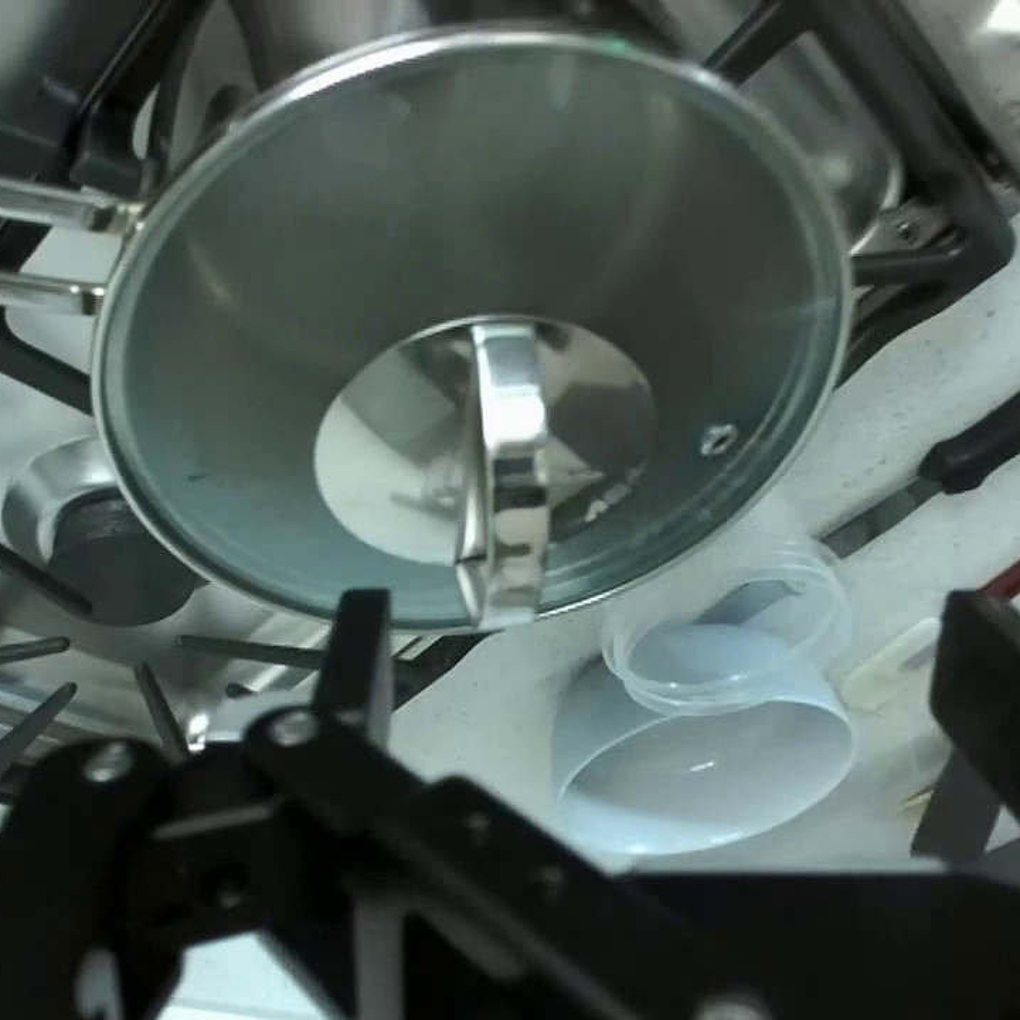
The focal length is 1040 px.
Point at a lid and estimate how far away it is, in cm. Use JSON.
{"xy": [514, 193], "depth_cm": 20.8}
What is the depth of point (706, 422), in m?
0.27
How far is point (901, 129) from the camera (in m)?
0.35
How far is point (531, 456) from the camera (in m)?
0.21
